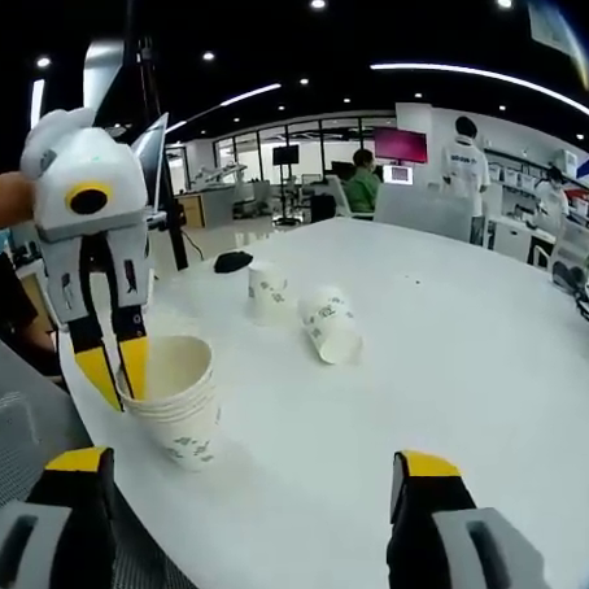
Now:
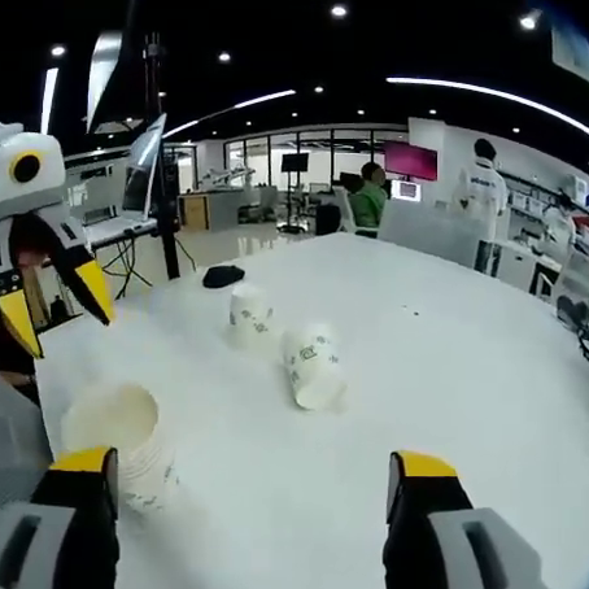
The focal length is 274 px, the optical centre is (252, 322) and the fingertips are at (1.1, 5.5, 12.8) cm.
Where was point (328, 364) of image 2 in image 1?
[345, 320]
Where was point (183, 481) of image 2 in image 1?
[224, 430]
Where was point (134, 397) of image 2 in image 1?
[182, 342]
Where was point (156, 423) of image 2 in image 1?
[209, 363]
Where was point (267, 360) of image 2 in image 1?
[287, 325]
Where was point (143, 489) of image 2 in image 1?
[197, 431]
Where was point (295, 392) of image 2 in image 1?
[317, 347]
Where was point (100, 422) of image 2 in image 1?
[153, 365]
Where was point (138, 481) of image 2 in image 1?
[192, 420]
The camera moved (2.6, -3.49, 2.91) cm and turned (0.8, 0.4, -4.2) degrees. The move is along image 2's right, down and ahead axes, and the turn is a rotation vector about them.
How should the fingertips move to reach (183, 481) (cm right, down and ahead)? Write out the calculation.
Same point in image 1: (224, 430)
Lens distortion: too large to triangulate
Depth by eye ≈ 21.4 cm
Right of the camera ≈ -6.3 cm
Down from the camera ≈ 14.6 cm
Offset = (right, down, depth) - fingertips = (-6.3, 14.6, 21.4) - (1.1, 5.5, 12.8) = (-7.4, 9.1, 8.6) cm
Between the fingers? no
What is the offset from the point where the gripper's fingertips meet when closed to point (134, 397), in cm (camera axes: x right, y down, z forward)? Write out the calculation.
Same point in image 1: (182, 342)
Lens distortion: too large to triangulate
Depth by eye ≈ 17.8 cm
Right of the camera ≈ -8.4 cm
Down from the camera ≈ 5.4 cm
Offset = (right, down, depth) - fingertips = (-8.4, 5.4, 17.8) - (1.1, 5.5, 12.8) = (-9.5, -0.1, 5.0) cm
Between the fingers? no
